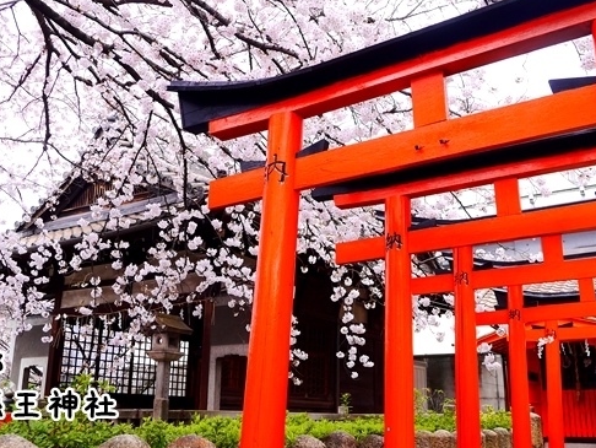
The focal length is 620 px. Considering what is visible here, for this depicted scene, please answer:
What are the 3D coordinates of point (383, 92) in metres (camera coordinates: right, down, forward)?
(0.52, -0.80, 3.74)

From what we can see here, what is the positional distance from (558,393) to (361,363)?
5.50m

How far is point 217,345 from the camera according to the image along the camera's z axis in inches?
441

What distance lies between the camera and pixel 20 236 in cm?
1174

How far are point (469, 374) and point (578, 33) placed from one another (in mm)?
3856

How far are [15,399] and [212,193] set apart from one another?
181cm

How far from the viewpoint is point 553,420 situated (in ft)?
29.4

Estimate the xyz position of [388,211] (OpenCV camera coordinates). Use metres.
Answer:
(0.81, -0.11, 5.53)

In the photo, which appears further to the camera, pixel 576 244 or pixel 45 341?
pixel 45 341

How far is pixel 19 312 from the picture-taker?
11.7 meters

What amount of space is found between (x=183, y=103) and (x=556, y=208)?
3284 mm

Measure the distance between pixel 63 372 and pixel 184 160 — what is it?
8.95 m

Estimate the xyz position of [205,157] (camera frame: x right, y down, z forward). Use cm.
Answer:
(-117, -84, 783)

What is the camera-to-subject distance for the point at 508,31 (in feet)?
10.4

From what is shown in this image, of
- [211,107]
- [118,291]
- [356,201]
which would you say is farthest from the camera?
[118,291]

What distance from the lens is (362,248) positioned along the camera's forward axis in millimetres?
6103

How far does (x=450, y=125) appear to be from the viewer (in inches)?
129

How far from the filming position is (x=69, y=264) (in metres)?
11.7

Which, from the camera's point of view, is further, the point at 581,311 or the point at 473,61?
the point at 581,311

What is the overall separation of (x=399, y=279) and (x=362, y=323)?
29.2 feet

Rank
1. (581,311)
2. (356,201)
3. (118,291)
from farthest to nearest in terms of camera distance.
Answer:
(118,291), (581,311), (356,201)

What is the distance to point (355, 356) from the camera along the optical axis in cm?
1236
